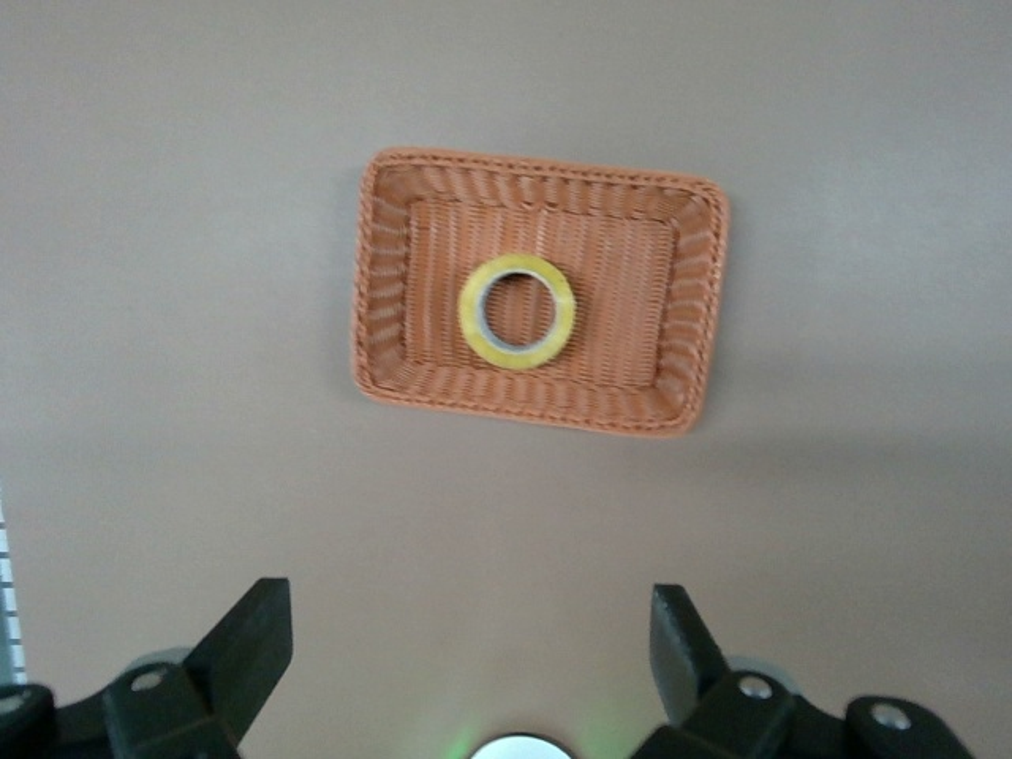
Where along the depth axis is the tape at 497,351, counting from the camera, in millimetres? 605
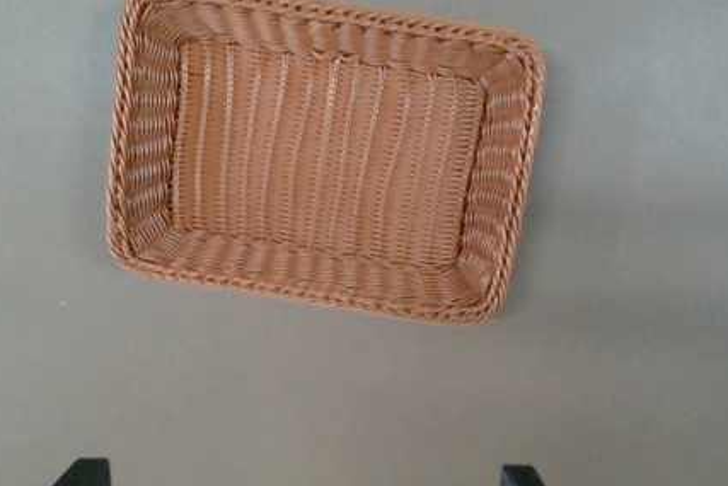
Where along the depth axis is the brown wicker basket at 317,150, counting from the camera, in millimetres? 602
